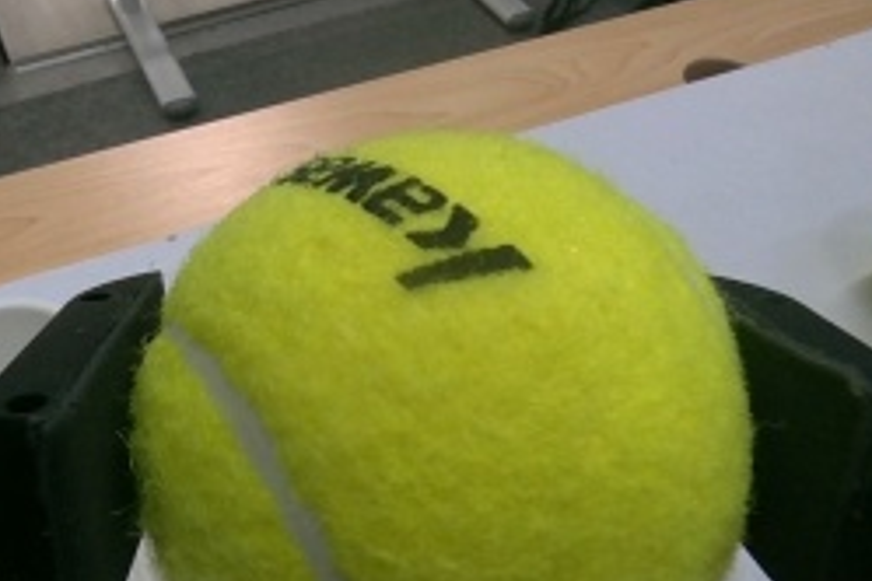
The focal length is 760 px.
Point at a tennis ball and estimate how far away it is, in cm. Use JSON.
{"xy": [443, 432], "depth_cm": 6.7}
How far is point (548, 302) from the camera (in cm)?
7.0
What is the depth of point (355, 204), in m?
0.079
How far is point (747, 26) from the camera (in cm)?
50.0
